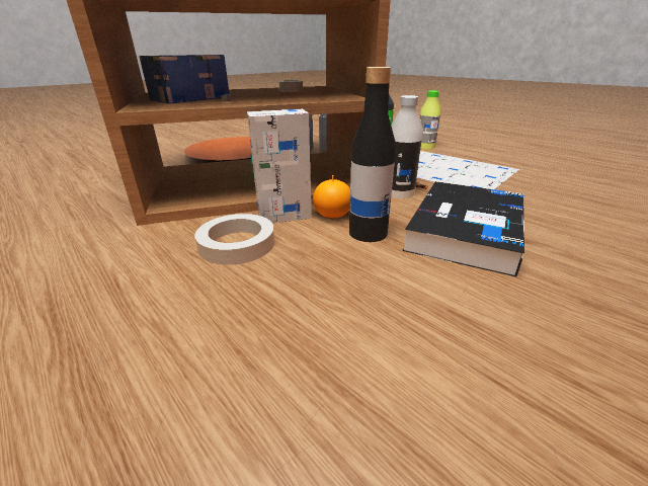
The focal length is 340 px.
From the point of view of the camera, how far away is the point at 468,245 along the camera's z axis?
441 mm

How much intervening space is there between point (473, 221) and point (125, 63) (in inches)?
24.44

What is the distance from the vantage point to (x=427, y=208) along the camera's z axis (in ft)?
1.733

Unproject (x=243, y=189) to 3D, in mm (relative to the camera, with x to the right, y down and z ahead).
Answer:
(-154, -102, 654)

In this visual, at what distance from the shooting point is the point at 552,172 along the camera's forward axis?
783 mm

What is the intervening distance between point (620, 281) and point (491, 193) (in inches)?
8.70

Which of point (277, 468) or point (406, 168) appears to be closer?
point (277, 468)

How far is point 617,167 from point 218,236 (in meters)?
0.924

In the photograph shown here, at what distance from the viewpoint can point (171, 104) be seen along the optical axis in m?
0.548

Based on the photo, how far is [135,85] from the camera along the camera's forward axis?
62.6cm

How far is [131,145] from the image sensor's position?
535 mm

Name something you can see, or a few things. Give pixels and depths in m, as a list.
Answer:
- book [469,228]: 0.468 m
- box [281,163]: 0.522 m
- bottle [430,119]: 0.937 m

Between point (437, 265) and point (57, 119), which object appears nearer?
point (437, 265)

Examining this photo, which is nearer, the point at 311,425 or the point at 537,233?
the point at 311,425

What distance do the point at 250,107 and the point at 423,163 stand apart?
487 mm

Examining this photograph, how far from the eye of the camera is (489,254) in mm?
433

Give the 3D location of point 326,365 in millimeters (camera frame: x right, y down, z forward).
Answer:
(2, 112, 312)

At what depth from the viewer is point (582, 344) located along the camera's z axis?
13.02 inches
